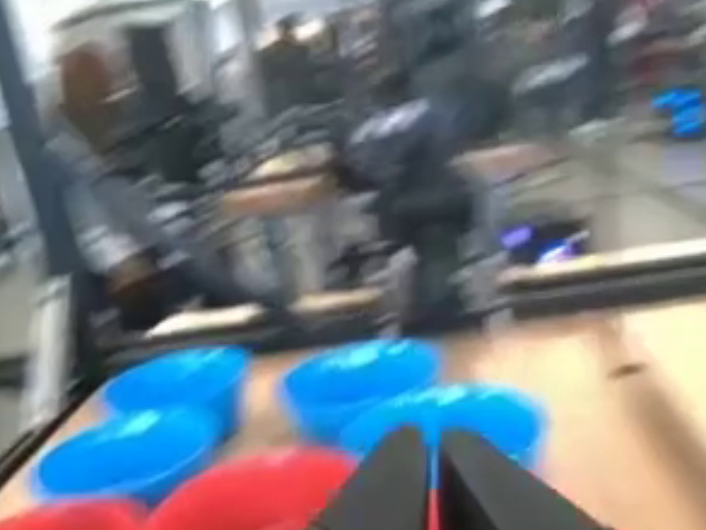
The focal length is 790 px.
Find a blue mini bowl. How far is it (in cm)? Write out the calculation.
Pixel: (495, 413)
Edges: (361, 417), (543, 427)
Size in pixels = sqrt((543 - 361)^2 + (427 - 417)^2) = 182 px
Real size: about 11.3 cm
Distance from the camera = focal length * real size / size in pixels = 790 * 11.3 / 182 = 49.0 cm
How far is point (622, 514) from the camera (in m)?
0.403
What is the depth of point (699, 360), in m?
0.502
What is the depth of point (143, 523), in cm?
41.5
